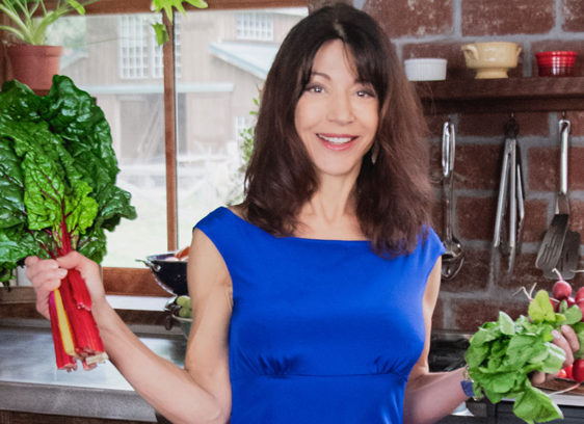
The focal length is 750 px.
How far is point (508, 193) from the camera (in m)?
1.85
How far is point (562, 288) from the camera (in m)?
1.47
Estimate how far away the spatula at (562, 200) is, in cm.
185.3
